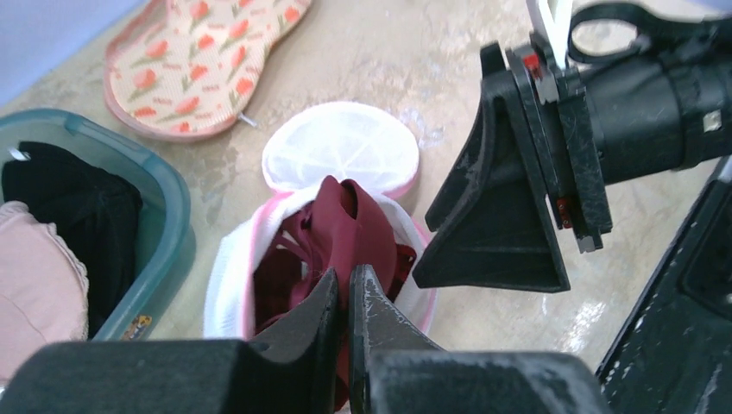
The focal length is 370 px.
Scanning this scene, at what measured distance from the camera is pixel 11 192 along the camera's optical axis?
340mm

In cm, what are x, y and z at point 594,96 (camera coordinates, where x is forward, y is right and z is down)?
(15.2, 9.2, -4.7)

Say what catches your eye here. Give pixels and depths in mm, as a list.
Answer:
- dark red bra [345, 224]: 156 mm

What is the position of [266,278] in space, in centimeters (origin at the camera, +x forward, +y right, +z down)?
(21.7, -6.2, 4.0)

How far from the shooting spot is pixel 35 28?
0.474m

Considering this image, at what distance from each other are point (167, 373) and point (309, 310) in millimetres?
69

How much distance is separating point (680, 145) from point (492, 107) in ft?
0.269

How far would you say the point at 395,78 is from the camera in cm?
43.7

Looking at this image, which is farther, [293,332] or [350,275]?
[350,275]

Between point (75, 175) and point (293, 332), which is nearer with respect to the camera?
point (293, 332)

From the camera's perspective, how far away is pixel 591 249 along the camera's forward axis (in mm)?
168

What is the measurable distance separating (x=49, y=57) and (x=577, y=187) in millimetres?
654

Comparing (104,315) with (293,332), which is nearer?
(293,332)

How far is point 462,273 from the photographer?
0.642 feet

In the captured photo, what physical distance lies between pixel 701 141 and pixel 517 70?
8.1 centimetres

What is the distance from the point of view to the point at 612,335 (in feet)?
1.042

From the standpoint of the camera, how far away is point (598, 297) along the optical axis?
33.0 centimetres

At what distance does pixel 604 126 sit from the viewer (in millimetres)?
150
